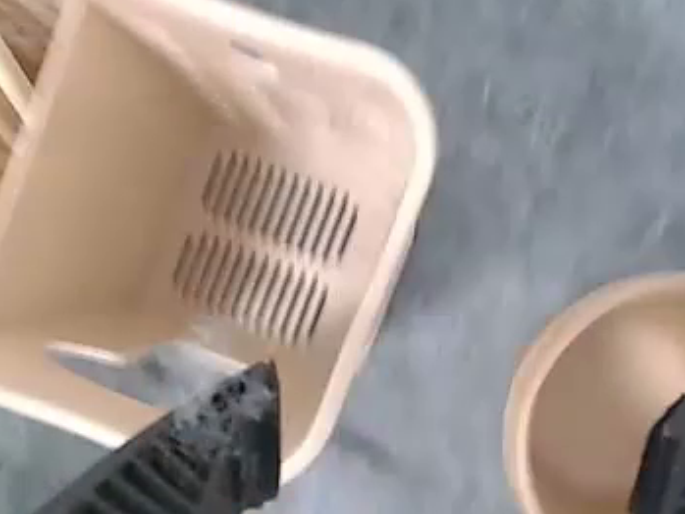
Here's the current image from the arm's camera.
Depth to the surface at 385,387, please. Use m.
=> Approx. 0.307 m
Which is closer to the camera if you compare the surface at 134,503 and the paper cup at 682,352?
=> The surface at 134,503
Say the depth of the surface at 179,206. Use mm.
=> Approx. 313 mm
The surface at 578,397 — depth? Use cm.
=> Approx. 30.0 cm
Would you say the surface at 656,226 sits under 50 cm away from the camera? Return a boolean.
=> True
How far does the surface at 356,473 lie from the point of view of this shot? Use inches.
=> Approx. 12.1 in
